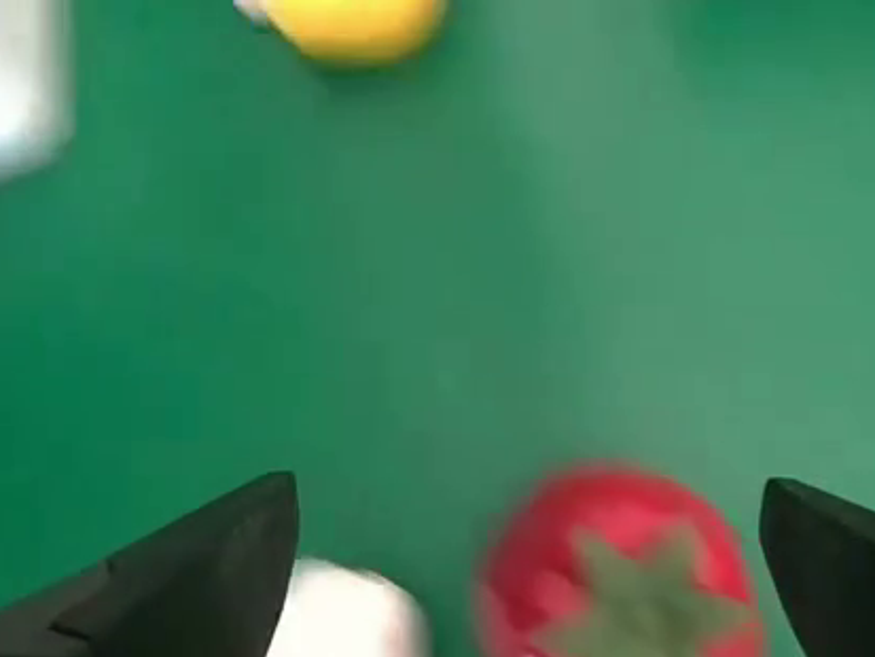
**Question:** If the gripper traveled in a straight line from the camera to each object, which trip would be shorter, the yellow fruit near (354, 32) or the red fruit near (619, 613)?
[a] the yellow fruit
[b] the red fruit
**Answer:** [b] the red fruit

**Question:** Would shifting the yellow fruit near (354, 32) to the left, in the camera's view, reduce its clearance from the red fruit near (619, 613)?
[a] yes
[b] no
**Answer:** [b] no

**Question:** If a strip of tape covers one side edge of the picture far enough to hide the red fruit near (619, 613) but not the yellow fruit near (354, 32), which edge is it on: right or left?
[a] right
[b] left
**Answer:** [a] right

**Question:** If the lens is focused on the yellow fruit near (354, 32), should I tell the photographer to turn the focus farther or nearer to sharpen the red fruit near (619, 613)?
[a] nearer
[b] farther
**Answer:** [a] nearer

